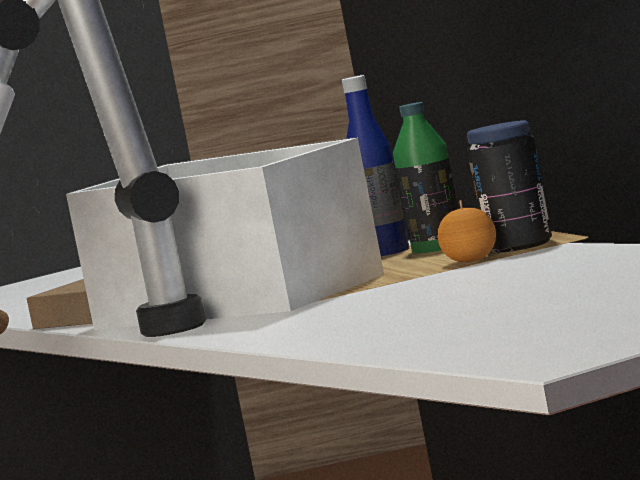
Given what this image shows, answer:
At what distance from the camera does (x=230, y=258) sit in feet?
10.051

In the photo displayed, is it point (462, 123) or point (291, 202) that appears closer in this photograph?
point (291, 202)

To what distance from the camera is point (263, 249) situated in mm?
3034

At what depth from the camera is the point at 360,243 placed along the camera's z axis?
315.6 centimetres

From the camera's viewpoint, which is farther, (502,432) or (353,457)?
(353,457)

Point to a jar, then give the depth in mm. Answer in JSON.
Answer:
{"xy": [509, 185], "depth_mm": 3154}

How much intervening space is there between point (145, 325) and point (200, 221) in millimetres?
140

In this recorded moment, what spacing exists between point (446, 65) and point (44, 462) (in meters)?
0.851

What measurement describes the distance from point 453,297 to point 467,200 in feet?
3.663

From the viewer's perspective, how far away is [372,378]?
2547 mm

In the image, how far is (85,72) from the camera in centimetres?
301.6

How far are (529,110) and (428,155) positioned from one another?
517mm

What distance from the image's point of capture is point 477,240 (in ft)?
10.233

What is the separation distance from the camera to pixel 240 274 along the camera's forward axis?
3.060 metres

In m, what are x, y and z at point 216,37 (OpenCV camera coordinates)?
(-0.239, -0.467, 6.048)

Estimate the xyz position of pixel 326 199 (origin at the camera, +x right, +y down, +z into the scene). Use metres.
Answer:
(0.008, -0.048, 3.107)

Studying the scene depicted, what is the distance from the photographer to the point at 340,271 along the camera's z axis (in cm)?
311.7

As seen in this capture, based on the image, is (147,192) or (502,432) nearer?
(147,192)
